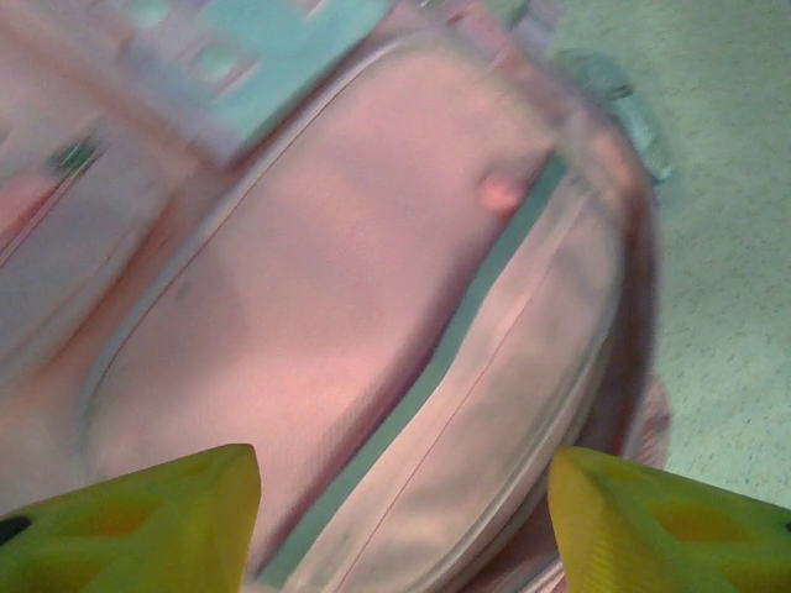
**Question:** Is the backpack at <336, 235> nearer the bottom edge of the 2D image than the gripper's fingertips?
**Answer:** no

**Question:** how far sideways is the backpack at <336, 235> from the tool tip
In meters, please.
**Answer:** 0.028 m to the left

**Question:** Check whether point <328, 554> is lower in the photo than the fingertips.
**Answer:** yes

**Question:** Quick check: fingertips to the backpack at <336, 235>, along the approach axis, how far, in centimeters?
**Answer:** 12.0 cm

